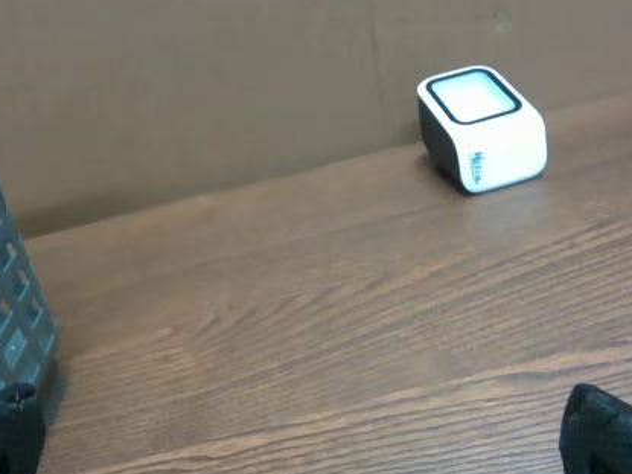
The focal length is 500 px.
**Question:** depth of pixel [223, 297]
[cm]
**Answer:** Maybe 42.0 cm.

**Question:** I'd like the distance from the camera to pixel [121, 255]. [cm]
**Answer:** 52.3 cm from the camera.

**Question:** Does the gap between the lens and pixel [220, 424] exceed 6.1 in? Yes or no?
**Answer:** Yes

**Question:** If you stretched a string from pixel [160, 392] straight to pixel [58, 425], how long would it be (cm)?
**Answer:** About 7.1 cm, straight-line.

